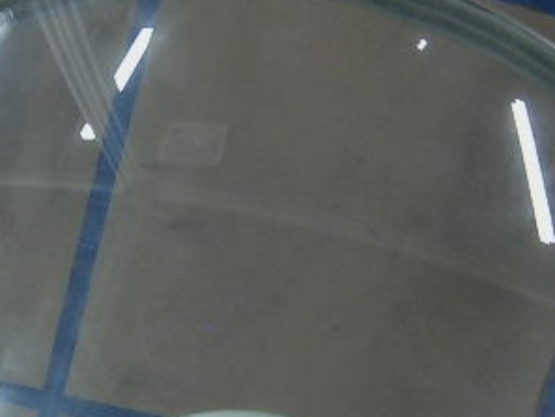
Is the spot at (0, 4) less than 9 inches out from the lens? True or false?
true
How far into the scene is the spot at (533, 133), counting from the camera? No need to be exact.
about 9 inches
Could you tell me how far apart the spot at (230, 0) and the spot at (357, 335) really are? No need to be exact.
about 8 inches
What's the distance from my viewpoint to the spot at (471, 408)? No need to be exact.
about 17 inches
